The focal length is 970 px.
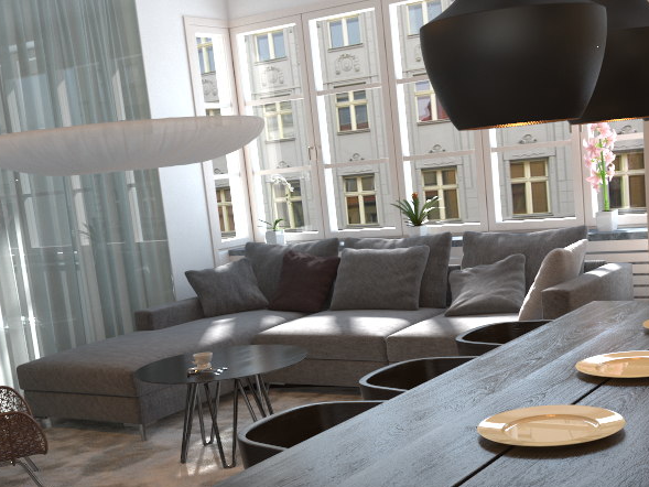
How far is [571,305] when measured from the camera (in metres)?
4.80

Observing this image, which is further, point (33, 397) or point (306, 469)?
point (33, 397)

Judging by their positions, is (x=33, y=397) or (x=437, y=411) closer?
(x=437, y=411)

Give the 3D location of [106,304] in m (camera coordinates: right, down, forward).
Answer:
(-1.45, 0.41, 6.60)

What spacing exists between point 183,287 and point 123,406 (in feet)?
6.52

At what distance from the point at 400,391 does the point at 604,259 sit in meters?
3.31

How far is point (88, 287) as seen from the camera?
649 centimetres

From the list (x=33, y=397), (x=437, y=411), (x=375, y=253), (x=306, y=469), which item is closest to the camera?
(x=306, y=469)

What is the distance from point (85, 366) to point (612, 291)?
9.64 ft

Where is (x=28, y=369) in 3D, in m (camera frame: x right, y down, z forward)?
(-1.71, 0.73, 5.70)

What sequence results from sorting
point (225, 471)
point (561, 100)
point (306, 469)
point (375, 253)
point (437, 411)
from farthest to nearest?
point (375, 253) → point (225, 471) → point (437, 411) → point (306, 469) → point (561, 100)

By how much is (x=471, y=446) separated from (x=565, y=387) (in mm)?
583

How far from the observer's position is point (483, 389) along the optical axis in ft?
9.18

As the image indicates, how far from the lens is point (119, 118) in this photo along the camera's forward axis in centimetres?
679

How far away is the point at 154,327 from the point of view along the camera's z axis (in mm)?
6444

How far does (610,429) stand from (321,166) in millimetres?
5320

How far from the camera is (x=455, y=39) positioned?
81.3 inches

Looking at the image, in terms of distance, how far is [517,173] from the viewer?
62999 millimetres

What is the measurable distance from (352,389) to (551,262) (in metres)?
1.59

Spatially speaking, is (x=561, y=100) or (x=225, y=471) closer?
(x=561, y=100)

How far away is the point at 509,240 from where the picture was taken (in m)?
5.92

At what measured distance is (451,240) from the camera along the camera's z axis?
6220 millimetres

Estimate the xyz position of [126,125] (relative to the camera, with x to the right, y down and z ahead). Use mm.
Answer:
(-887, -525, 4532)
